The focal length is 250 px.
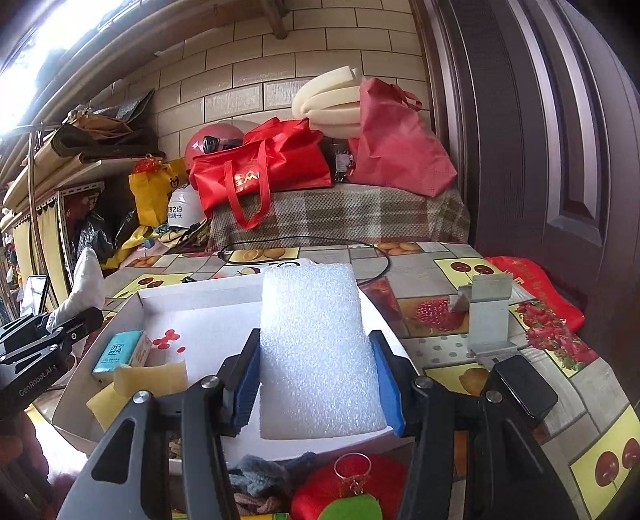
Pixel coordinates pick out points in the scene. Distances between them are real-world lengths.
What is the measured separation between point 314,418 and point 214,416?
0.044 m

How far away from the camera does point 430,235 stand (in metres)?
0.577

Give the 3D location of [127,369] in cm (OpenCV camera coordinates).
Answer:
(-14.0, 7.2, 13.0)

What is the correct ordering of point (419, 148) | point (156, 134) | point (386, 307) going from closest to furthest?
point (386, 307) → point (419, 148) → point (156, 134)

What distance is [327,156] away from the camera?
2.431ft

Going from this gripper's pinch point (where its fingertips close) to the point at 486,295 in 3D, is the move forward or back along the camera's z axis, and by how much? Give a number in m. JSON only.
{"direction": "forward", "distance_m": 0.086}

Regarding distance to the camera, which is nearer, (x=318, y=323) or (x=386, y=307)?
(x=318, y=323)

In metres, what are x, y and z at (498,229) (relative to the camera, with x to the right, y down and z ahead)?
(0.523, -0.121, 0.561)

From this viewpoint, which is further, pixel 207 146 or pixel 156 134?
pixel 156 134

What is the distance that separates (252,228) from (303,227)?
13.9cm

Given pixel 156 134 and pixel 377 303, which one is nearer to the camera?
pixel 377 303

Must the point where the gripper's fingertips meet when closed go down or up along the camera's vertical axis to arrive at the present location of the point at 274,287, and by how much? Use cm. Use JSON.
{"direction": "up", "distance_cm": 2.7}

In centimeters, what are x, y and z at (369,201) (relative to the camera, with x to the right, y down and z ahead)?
(13.2, -17.5, 59.9)

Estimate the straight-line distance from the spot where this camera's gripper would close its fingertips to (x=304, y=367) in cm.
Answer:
2.8

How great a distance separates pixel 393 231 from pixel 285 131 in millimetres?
396

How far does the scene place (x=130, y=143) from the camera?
71.4 cm

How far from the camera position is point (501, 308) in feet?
0.702

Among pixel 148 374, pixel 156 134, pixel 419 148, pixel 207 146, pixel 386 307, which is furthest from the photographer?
pixel 156 134

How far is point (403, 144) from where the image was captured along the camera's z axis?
1.743 ft

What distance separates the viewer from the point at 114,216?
77.9 cm

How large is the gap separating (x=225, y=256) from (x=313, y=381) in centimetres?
49.2

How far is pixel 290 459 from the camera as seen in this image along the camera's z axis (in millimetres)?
96

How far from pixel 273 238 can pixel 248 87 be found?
701mm

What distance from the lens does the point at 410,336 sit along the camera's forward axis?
0.256 meters

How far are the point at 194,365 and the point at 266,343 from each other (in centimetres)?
16.1

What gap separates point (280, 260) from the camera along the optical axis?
1.602ft

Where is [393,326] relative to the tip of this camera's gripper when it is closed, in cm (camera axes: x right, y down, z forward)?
(9.0, 2.9, 14.8)
